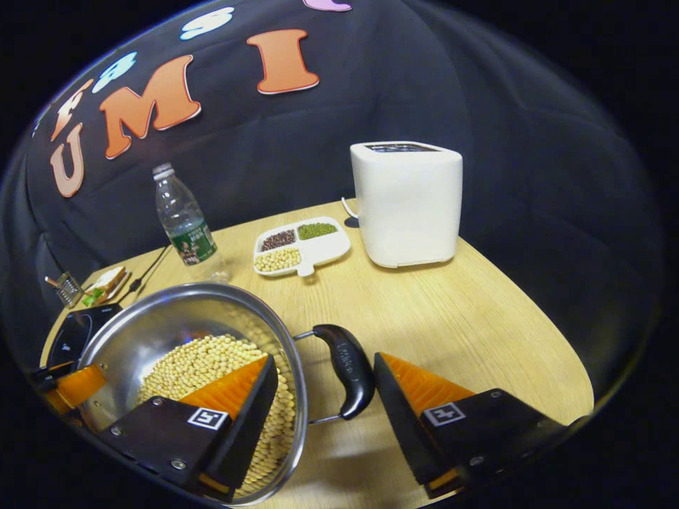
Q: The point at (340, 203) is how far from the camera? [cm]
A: 54.9 cm
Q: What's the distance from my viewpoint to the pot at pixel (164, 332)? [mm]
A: 188 mm
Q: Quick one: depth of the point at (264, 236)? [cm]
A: 41.8 cm
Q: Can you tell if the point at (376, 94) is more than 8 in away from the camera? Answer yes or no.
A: Yes
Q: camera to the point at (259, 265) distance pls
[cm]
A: 31.6 cm
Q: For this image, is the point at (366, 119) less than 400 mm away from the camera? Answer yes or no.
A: No
